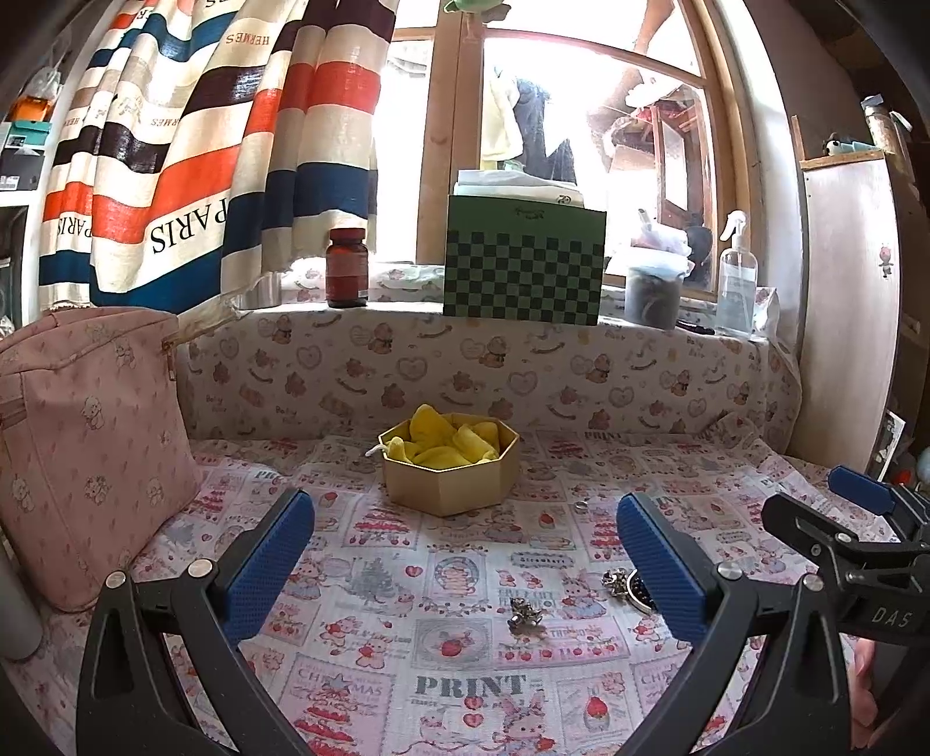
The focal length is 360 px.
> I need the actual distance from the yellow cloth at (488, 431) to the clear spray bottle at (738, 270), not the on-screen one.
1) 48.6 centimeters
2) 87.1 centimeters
1)
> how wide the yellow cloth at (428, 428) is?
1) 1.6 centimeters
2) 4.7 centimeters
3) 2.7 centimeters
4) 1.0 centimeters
2)
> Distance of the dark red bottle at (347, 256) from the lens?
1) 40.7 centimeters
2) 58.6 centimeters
1)
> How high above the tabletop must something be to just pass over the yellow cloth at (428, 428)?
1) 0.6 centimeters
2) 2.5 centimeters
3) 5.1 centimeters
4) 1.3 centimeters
3)
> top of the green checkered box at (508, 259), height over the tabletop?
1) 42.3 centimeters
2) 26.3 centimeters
2)
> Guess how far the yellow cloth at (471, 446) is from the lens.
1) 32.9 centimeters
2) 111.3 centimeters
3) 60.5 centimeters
1)
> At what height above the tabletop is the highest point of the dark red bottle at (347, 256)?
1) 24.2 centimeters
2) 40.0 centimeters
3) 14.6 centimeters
1)
